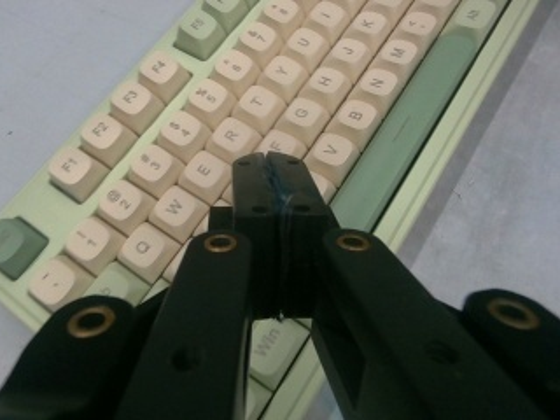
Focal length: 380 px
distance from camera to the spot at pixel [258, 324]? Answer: Around 12.5 cm
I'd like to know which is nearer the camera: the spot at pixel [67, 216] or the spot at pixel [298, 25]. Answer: The spot at pixel [67, 216]
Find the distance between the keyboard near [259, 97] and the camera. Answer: Around 16.0 cm
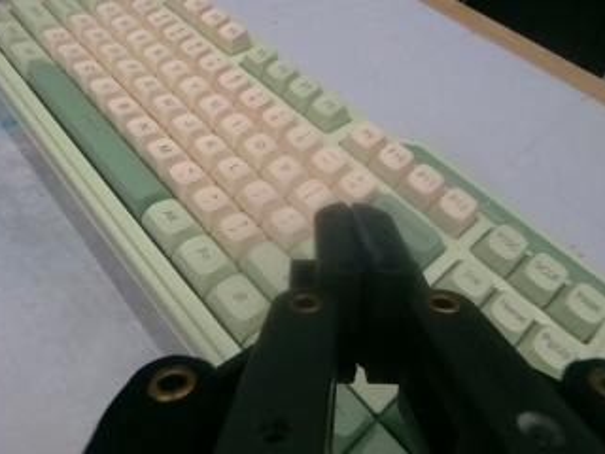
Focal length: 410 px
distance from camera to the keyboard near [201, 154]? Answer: Around 19.4 cm
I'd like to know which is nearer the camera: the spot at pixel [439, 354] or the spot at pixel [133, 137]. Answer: The spot at pixel [439, 354]
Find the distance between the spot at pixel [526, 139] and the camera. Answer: Around 29.2 cm
